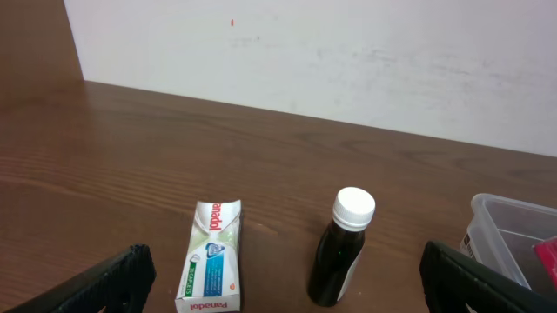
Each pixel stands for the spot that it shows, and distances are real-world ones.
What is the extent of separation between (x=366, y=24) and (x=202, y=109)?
0.372 metres

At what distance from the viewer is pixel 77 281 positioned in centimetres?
6.6

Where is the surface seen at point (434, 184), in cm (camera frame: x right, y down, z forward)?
(24.8, 4.4, 45.4)

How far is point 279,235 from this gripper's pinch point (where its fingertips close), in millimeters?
239

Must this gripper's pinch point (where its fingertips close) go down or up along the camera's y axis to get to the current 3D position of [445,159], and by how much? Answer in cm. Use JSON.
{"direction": "up", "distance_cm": 3.0}

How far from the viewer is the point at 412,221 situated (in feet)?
1.226

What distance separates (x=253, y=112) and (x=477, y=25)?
0.450m

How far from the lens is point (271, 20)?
55.6 cm

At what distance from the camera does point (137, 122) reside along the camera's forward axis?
1.749 feet

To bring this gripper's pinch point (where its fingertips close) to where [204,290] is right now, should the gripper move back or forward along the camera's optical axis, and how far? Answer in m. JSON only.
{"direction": "forward", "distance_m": 0.131}

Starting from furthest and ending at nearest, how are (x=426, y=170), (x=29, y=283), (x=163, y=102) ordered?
1. (x=163, y=102)
2. (x=426, y=170)
3. (x=29, y=283)

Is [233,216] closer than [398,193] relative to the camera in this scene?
Yes

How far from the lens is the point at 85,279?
0.067m

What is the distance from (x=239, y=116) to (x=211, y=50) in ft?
0.506

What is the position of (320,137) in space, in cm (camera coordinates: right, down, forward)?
(7.8, -3.8, 55.5)

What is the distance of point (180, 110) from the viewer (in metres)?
0.596

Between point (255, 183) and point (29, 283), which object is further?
point (255, 183)

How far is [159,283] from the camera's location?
0.860 feet

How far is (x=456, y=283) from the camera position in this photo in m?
0.077

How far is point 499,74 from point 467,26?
4.45 inches

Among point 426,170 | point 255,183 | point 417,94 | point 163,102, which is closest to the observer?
point 255,183

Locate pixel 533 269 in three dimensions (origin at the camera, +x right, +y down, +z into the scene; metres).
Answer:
(0.253, 0.112, 0.281)

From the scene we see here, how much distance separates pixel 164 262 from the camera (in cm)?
28.2

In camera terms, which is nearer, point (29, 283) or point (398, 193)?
point (29, 283)

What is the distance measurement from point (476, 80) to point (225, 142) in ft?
1.606

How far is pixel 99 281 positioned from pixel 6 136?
1.803 feet

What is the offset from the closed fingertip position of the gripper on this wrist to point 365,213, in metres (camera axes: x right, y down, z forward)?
(0.063, 0.007, 0.112)
